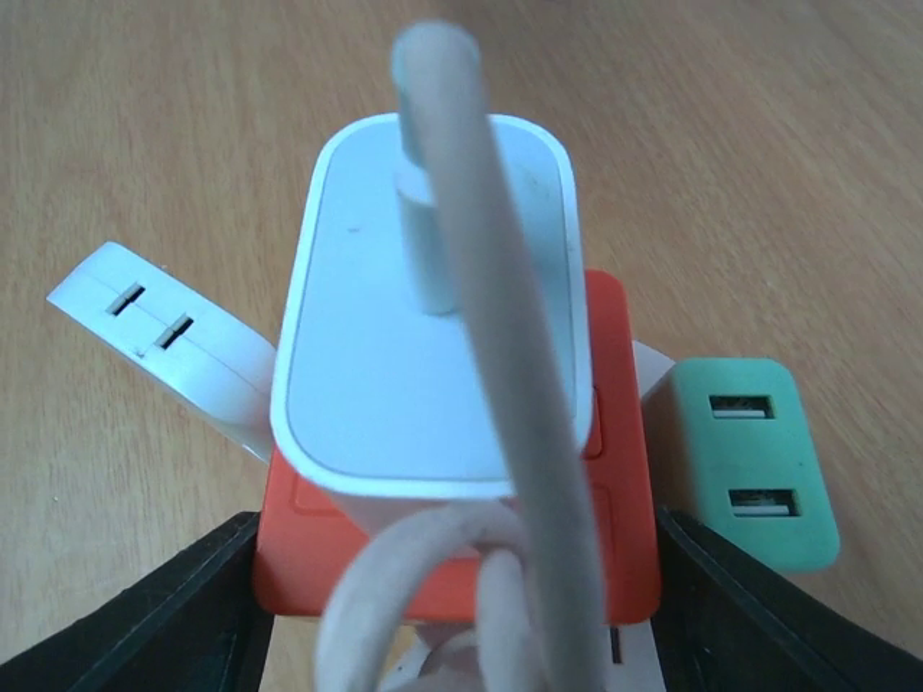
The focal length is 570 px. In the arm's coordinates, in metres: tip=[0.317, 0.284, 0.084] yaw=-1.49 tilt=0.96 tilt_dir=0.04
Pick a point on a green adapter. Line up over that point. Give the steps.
Green adapter: pixel (731, 457)
Where the gripper would land: (461, 542)
Gap right in the picture ≈ 0.049 m
Gap up in the picture ≈ 0.015 m
Picture right, in the arm's axes = (cos(yaw), sin(yaw)) = (cos(-1.49), sin(-1.49)) = (0.081, -0.997)
Picture up, in the arm's axes = (-sin(yaw), cos(yaw)) = (0.997, 0.081)
Move = gap right · picture right + gap up · picture up = 0.049 · (0.081, -0.997) + 0.015 · (0.997, 0.081) = (0.019, -0.048) m
Target = tip + move = (0.317, 0.284) + (0.019, -0.048) = (0.336, 0.236) m
Length of the move = √(0.019² + (-0.048)²) = 0.052 m
Already lined up (within 0.02 m)? 0.052 ≥ 0.02, so no
